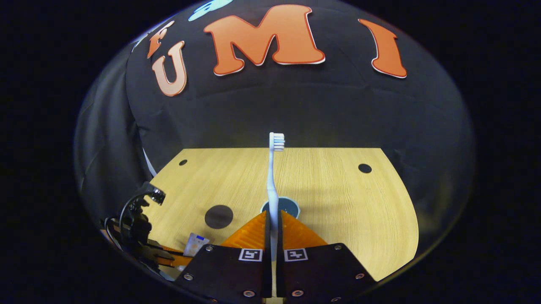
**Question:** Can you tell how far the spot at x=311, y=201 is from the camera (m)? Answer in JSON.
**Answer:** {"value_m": 0.333}

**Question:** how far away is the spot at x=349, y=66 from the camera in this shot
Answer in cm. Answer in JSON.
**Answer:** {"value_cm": 27.5}

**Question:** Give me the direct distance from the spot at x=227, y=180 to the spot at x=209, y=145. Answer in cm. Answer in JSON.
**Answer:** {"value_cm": 31.5}

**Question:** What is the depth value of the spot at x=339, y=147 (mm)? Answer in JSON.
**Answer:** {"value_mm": 503}

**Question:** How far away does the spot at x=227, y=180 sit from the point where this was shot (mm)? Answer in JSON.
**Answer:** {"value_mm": 455}

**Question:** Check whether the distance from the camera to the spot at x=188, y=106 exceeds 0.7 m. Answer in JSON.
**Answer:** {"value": false}

